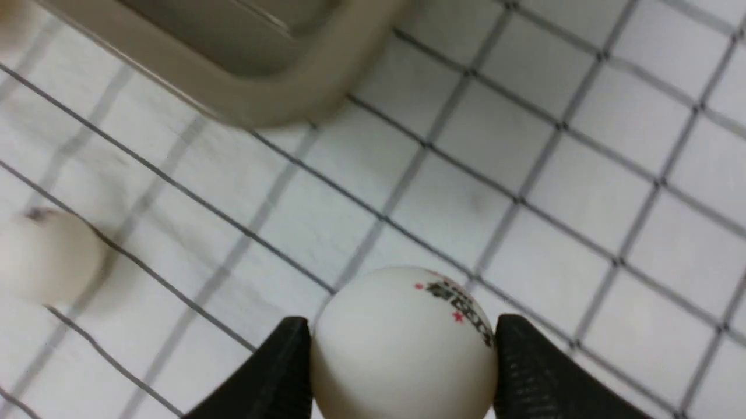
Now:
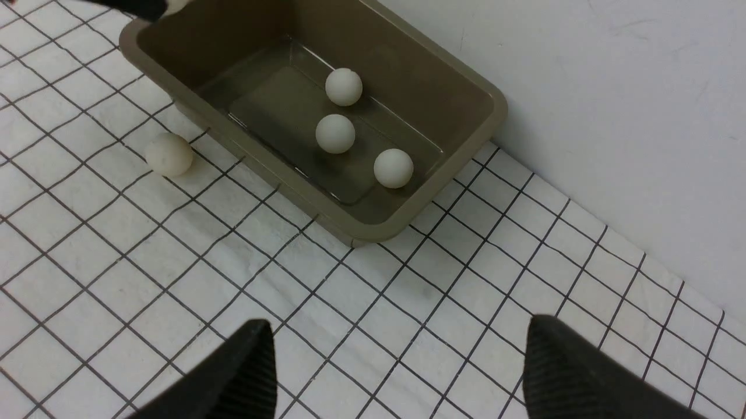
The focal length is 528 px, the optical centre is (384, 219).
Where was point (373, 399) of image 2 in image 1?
out of view
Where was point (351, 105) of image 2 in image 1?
out of view
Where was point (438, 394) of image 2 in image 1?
hidden
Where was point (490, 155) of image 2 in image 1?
out of view
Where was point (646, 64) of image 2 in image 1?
out of view
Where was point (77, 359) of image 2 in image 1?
out of view
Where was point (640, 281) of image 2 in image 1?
out of view
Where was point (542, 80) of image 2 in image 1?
out of view
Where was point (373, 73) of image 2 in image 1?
out of view
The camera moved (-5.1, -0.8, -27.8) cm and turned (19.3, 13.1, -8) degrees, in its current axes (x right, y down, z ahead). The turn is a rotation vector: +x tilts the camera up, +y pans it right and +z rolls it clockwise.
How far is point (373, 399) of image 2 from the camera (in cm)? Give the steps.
In image 1: out of view, so can't triangulate
Depth ≈ 46.6 cm
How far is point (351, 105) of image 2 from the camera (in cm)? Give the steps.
In image 1: out of view, so can't triangulate
Depth ≈ 60.9 cm
